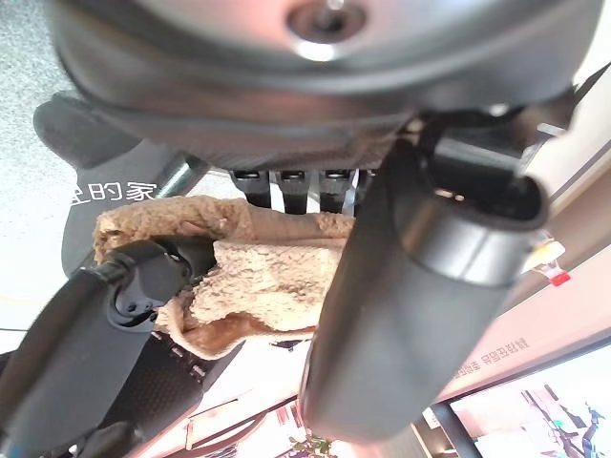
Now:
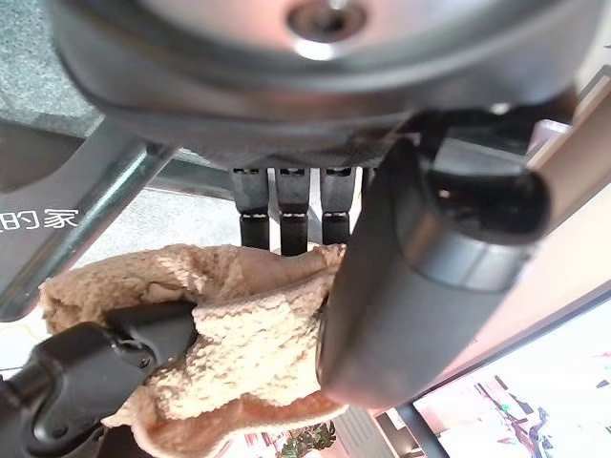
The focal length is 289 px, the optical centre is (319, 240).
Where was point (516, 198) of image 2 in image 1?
on the gripper
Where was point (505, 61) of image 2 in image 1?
on the gripper
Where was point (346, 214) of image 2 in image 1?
hidden
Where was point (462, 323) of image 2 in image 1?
on the gripper
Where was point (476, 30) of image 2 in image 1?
on the gripper
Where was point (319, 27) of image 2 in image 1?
on the gripper
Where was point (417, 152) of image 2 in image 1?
on the gripper
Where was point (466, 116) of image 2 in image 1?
on the gripper
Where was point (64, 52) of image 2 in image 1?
on the gripper
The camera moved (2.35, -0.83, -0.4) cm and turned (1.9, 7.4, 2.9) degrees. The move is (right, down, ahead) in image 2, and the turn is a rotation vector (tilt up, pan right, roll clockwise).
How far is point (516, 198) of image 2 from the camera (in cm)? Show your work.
Match in image 1: it moves with the camera, so can't triangulate
Depth by eye ~ 5.0 cm
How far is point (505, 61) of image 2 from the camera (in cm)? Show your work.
Match in image 1: it moves with the camera, so can't triangulate
Depth by eye ~ 4.3 cm
